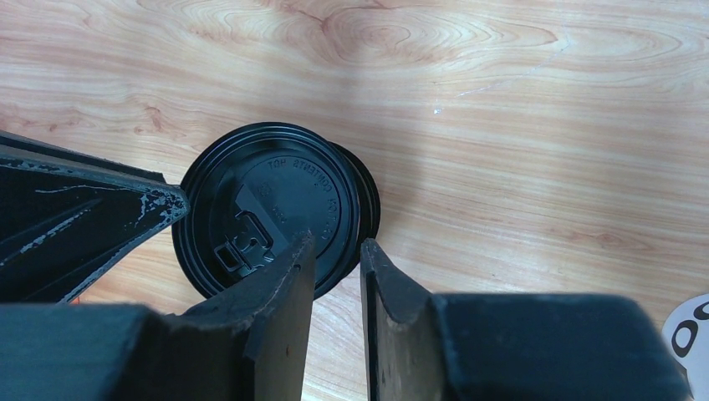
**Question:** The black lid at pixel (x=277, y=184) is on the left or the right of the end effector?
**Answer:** left

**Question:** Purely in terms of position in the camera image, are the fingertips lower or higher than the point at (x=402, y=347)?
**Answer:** higher

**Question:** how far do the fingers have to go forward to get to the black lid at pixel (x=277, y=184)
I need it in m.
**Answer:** 0.037 m

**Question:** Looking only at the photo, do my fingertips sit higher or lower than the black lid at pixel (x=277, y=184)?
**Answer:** lower

